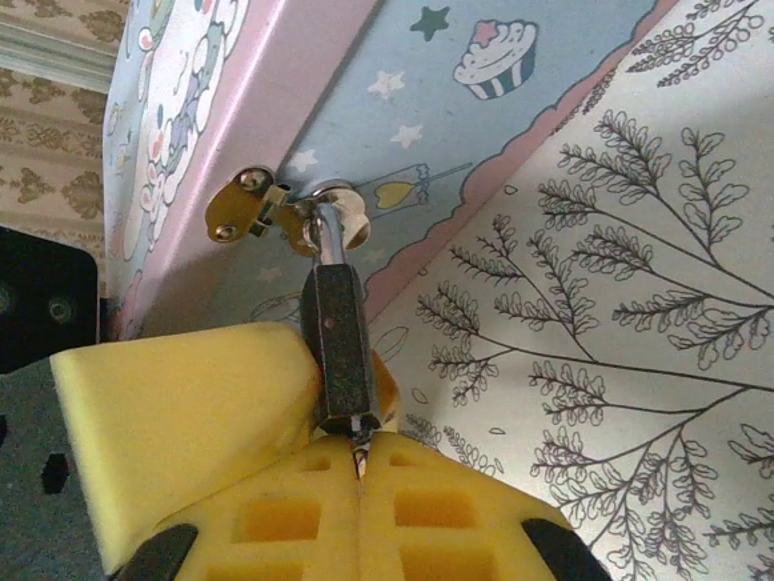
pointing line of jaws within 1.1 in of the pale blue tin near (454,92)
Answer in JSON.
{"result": false}
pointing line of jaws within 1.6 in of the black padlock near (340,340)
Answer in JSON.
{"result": true}
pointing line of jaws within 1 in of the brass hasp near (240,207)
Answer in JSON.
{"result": false}
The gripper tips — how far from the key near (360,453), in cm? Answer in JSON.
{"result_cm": 1.2}
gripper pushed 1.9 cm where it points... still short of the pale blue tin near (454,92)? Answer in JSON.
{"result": true}
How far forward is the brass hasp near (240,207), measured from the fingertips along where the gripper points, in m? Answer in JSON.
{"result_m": 0.033}
